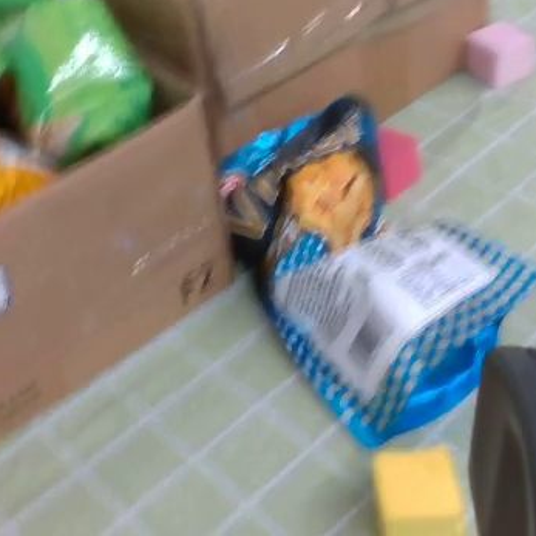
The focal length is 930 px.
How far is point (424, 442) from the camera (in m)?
0.483
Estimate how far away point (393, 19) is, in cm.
65.2
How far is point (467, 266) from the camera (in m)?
0.524
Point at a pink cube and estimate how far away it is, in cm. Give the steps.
Pixel: (499, 48)
Opposite edges: (501, 22), (501, 85)
Size in the image = 85 - 22 = 63 px
Real size ≈ 5.2 cm
Depth = focal length × real size / size in the image = 930 × 5.2 / 63 = 76.8 cm
